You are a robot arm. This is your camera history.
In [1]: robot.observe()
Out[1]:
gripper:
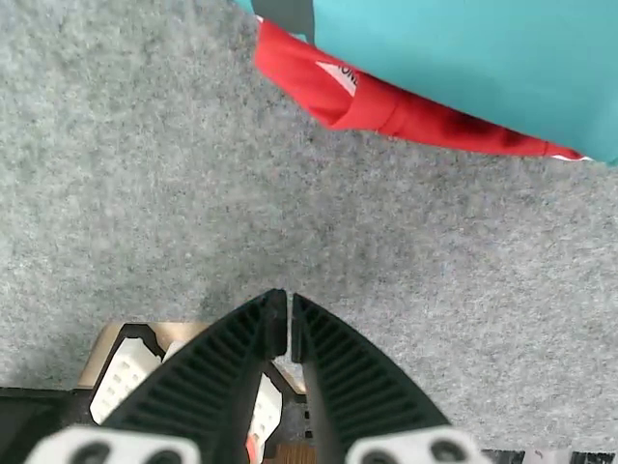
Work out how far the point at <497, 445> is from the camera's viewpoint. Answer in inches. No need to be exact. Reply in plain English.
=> 11 inches or so.
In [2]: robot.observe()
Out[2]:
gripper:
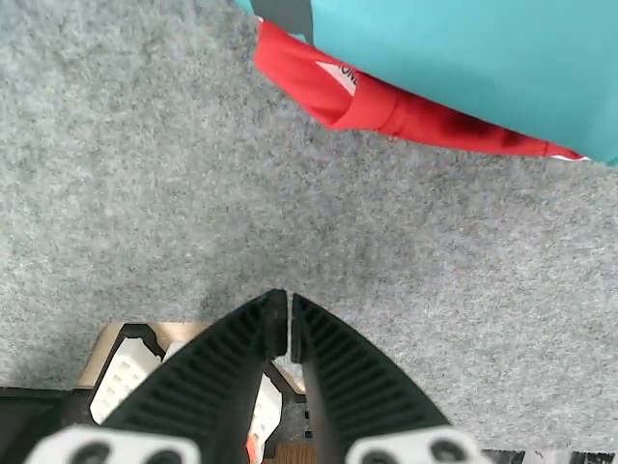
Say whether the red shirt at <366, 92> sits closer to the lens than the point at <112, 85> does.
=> yep
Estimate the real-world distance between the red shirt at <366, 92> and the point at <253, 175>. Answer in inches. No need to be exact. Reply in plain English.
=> Somewhere around 3 inches.
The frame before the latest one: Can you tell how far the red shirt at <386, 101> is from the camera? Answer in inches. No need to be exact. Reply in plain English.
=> Its depth is about 6 inches.
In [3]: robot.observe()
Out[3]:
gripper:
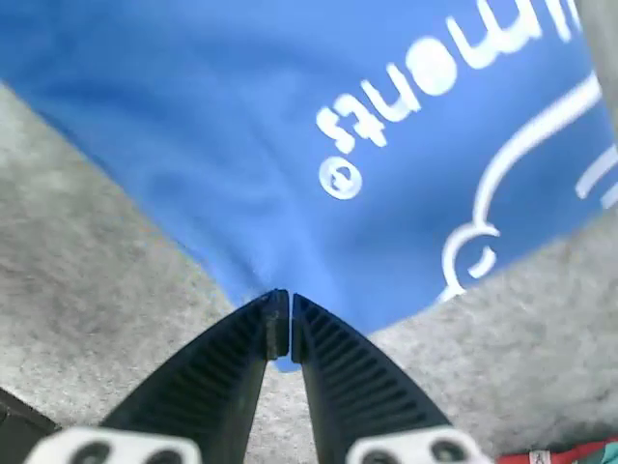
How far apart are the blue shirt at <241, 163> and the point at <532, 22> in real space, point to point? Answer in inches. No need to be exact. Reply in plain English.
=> Close to 4 inches.
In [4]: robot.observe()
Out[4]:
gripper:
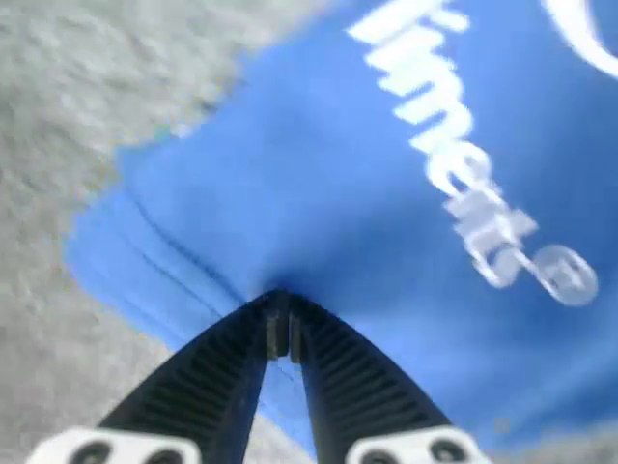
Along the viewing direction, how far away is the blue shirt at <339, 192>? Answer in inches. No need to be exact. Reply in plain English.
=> It's roughly 5 inches from the lens.
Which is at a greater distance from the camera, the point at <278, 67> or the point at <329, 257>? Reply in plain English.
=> The point at <329, 257> lies farther out.
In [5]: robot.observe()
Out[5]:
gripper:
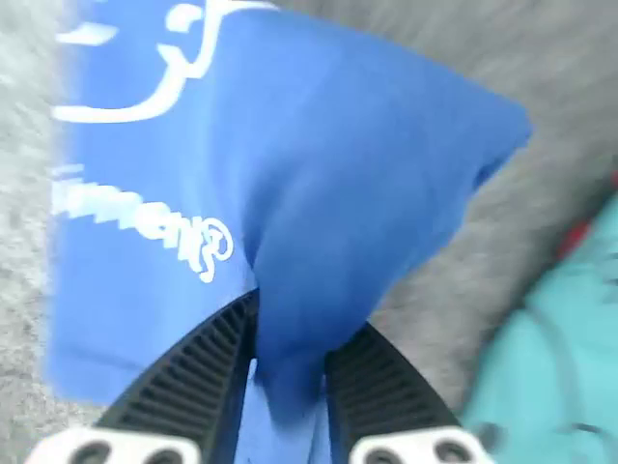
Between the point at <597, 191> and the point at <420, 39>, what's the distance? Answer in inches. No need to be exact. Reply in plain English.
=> Somewhere around 4 inches.
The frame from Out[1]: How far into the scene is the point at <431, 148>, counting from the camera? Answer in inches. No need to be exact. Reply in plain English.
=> About 8 inches.
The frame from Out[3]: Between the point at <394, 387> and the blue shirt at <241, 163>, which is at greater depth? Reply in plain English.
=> The blue shirt at <241, 163> is more distant.
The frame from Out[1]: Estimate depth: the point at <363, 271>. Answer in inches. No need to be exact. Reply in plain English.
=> Depth: 9 inches.
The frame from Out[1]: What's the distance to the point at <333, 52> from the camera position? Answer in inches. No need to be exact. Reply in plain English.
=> 5 inches or so.
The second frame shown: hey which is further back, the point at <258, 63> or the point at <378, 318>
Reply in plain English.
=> The point at <378, 318>, by depth.
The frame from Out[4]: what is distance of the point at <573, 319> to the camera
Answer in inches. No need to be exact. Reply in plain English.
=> About 6 inches from the camera.
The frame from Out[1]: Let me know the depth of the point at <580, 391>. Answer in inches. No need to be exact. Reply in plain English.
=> 10 inches or so.
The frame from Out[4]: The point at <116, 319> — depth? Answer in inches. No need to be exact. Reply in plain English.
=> 7 inches, roughly.
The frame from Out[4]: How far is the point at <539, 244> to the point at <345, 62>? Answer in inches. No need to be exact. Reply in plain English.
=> About 3 inches.
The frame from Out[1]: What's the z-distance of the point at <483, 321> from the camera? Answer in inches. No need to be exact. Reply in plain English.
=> About 9 inches from the camera.
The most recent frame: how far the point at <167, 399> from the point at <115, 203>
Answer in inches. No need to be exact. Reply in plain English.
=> Looks like 4 inches.
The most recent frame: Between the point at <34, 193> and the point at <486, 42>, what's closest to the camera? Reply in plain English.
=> The point at <486, 42>.
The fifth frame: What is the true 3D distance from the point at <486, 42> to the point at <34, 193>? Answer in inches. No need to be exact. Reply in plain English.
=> Approximately 8 inches.
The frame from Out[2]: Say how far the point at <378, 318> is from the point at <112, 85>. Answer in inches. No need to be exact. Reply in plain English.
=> The distance is about 7 inches.
